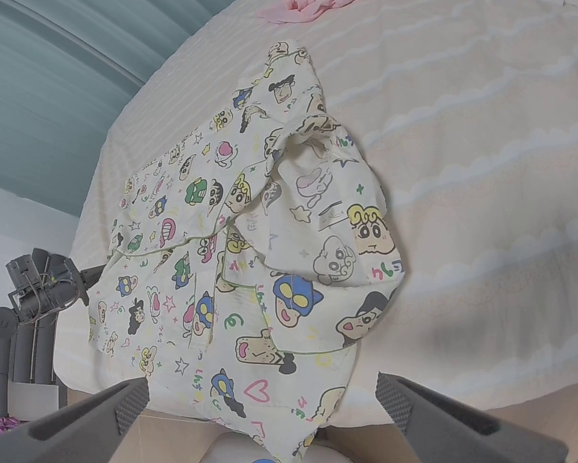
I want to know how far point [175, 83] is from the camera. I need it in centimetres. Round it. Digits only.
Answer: 73
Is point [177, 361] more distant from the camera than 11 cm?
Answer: yes
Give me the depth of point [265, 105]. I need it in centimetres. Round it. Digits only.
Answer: 33
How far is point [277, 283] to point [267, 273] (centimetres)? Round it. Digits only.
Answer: 2
